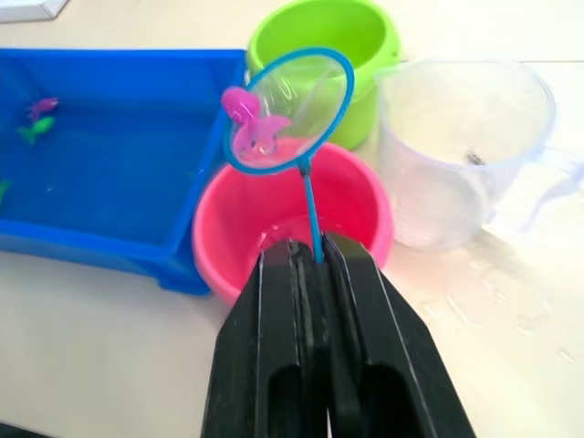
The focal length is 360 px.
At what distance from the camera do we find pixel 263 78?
0.195 m

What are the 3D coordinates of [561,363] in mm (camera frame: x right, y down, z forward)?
(169, 93, 225)

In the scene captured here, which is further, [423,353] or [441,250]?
[441,250]

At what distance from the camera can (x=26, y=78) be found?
14.81 inches

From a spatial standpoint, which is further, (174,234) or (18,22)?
(18,22)

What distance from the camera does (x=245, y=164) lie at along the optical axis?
0.619 ft

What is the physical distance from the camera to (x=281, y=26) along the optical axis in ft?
0.968

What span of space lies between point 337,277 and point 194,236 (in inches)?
5.43

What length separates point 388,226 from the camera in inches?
7.24

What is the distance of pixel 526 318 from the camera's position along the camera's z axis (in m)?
0.241

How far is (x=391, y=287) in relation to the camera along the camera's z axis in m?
0.067

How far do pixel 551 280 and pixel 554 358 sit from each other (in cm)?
5.3

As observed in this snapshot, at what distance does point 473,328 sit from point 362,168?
13.9 cm

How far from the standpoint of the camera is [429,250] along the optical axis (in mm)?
266

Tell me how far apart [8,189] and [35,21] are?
13.74 inches

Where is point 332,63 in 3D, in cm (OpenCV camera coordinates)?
(1.8, -7.2, 16.7)

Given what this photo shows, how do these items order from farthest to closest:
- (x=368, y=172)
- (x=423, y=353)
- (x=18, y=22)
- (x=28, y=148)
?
(x=18, y=22) > (x=28, y=148) > (x=368, y=172) > (x=423, y=353)

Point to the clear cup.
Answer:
[465,147]

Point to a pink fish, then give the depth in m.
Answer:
(42, 107), 0.389 m
